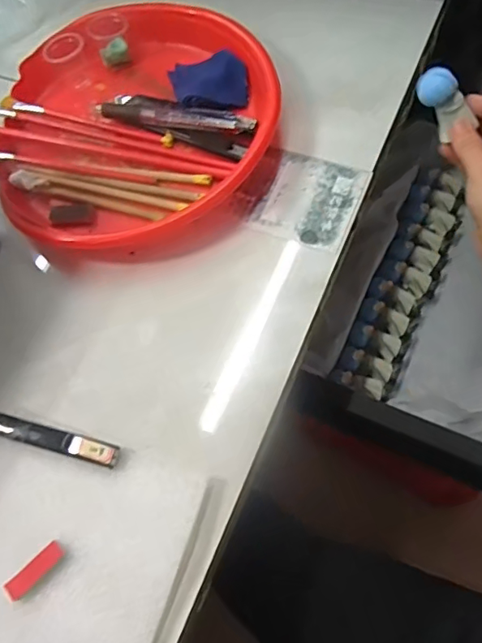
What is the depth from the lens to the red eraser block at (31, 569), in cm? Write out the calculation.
Edge pixels: (7, 596), (62, 546)
True size across the line of sight ~ 4.4 cm
Size in pixels = sqrt((62 - 7)**2 + (596 - 546)**2) = 74 px
Focal length ~ 500 px
Distance from the camera = focal length * true size / size in pixels = 500 * 4.4 / 74 = 29.7 cm
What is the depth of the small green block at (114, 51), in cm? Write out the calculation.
Edge pixels: (100, 56), (128, 48)
True size across the line of sight ~ 2.7 cm
Size in pixels = sqrt((128 - 100)**2 + (56 - 48)**2) = 29 px
Distance from the camera = focal length * true size / size in pixels = 500 * 2.7 / 29 = 46.6 cm
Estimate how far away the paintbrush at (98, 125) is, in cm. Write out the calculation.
Edge pixels: (1, 102), (174, 143)
True size across the line of sight ~ 15.4 cm
Size in pixels = sqrt((174 - 1)**2 + (143 - 102)**2) = 178 px
Distance from the camera = focal length * true size / size in pixels = 500 * 15.4 / 178 = 43.3 cm
